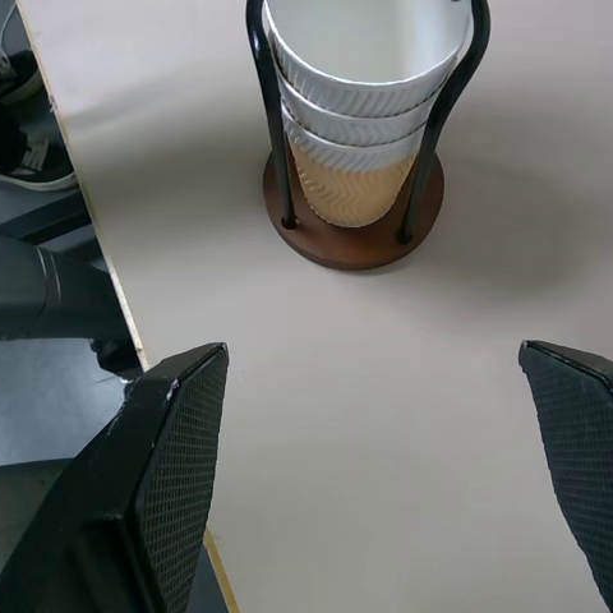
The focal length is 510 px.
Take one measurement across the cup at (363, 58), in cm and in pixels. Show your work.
Physical span ≈ 6.3 cm
Endpoints: (277, 58), (456, 58)
Apparent span = 456 - 277 = 179 px
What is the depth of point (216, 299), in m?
0.303
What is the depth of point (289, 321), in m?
0.298
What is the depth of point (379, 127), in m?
0.192
